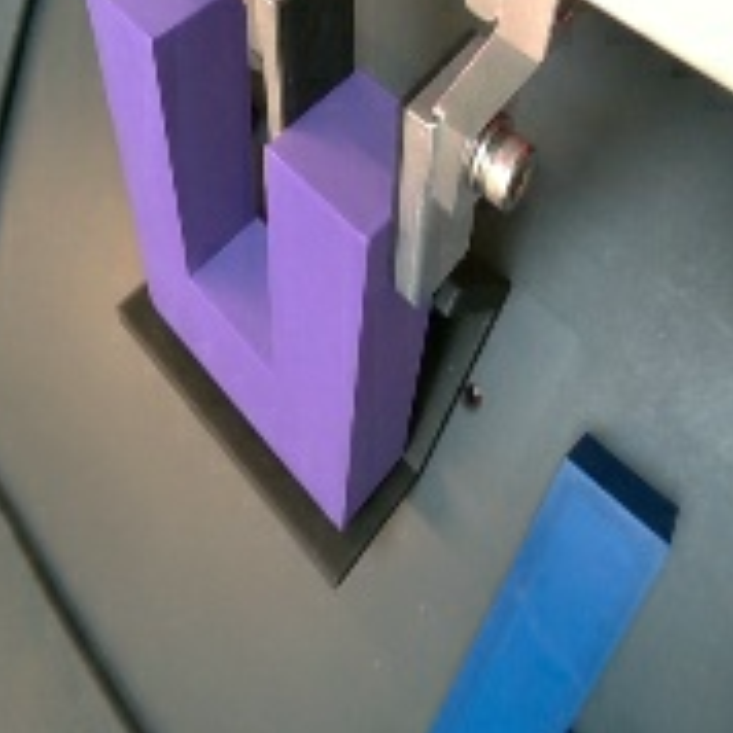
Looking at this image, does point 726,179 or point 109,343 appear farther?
point 109,343

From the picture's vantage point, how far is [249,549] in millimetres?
270

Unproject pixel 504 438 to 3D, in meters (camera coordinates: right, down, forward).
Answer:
(0.045, 0.018, 0.214)

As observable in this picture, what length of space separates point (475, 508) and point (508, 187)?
0.407ft

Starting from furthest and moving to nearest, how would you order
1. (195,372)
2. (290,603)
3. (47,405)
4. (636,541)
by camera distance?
1. (47,405)
2. (290,603)
3. (195,372)
4. (636,541)

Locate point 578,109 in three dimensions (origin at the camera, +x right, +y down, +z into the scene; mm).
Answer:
(64, -58, 195)

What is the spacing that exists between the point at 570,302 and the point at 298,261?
0.308 ft

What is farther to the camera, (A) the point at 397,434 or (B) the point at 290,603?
(B) the point at 290,603

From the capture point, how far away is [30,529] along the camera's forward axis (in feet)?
1.13

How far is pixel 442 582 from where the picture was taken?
0.749 ft

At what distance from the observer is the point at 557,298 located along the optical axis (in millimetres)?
203

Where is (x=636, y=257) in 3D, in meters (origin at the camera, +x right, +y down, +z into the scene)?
(0.079, -0.024, 0.191)

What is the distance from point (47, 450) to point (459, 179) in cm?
29.4

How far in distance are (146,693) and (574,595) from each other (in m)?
0.22

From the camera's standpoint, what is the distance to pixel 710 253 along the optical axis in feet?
0.60

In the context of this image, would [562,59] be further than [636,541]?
Yes

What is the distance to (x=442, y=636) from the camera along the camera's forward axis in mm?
230

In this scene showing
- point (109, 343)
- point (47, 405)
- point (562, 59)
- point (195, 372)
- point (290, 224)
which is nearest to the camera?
point (290, 224)

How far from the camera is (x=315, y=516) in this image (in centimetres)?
21.3

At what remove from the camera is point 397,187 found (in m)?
0.13

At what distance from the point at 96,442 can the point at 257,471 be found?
0.444ft

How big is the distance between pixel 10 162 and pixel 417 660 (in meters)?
0.28

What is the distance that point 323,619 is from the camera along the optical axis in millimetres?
254
